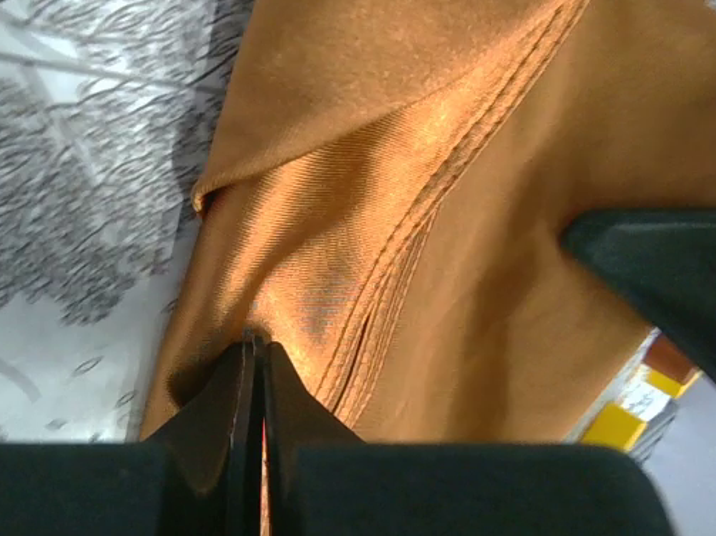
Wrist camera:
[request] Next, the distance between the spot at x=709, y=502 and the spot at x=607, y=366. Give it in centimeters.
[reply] 65.2 cm.
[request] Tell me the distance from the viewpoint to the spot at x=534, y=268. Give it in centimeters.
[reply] 20.3 cm.
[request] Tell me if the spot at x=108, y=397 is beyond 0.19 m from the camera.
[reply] No.
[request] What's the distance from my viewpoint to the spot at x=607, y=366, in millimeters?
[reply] 211 mm.
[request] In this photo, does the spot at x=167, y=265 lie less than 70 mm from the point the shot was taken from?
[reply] No.
